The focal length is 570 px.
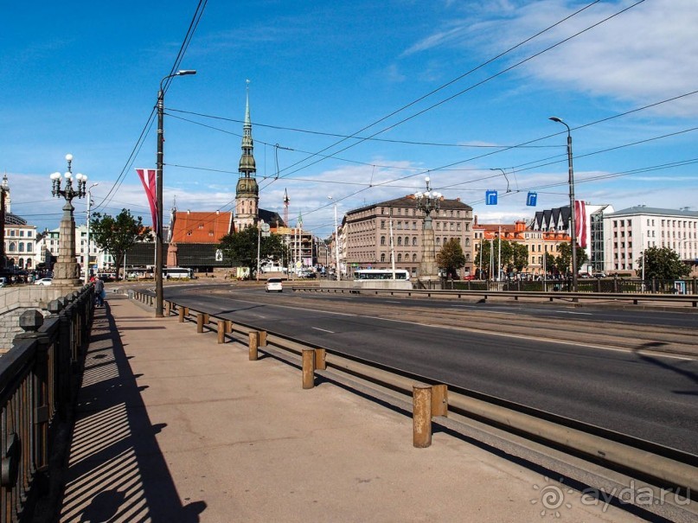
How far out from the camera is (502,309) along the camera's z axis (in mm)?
28609

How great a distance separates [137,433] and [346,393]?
341cm

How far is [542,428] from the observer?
4.89m

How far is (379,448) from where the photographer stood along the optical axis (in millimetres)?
6457

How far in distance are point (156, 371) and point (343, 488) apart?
7.88m

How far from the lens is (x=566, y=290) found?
1775 inches

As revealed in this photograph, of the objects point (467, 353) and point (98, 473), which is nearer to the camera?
point (98, 473)

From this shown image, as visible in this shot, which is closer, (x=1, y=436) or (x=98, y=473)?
(x=1, y=436)

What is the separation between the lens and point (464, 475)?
5508mm

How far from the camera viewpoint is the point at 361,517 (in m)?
4.64

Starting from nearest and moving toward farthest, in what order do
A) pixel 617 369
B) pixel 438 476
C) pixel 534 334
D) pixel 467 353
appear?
pixel 438 476 → pixel 617 369 → pixel 467 353 → pixel 534 334

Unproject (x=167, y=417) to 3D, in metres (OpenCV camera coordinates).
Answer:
(-2.56, 2.20, 8.04)

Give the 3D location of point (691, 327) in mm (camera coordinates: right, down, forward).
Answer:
(11014, 2114, 18359)

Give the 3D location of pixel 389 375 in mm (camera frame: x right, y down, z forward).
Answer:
(533, 1498, 7492)

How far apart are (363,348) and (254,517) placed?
1025 centimetres

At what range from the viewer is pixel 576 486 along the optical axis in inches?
204

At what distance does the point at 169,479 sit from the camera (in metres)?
5.57

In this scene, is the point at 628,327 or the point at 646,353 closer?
the point at 646,353

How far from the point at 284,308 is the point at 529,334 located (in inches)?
722

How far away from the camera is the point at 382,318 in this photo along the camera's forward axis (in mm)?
24156

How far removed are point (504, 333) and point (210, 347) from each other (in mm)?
8803

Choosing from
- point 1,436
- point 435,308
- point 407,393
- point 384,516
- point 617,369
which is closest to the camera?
point 1,436

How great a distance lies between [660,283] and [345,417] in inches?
1575
